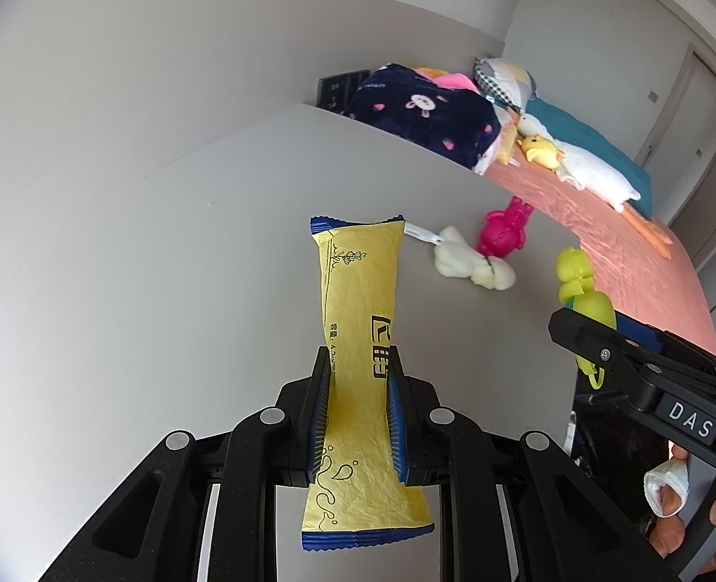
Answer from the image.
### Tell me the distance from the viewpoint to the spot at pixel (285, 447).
It's about 7.1 centimetres away.

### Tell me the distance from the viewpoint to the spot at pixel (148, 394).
It's about 15.9 centimetres away.

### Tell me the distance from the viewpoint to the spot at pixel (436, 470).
It's about 6.9 centimetres away.

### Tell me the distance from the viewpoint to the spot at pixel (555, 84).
It's about 180.7 centimetres away.

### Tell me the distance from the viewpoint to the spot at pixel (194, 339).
It's about 18.9 centimetres away.

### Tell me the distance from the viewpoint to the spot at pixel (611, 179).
It's about 107.4 centimetres away.

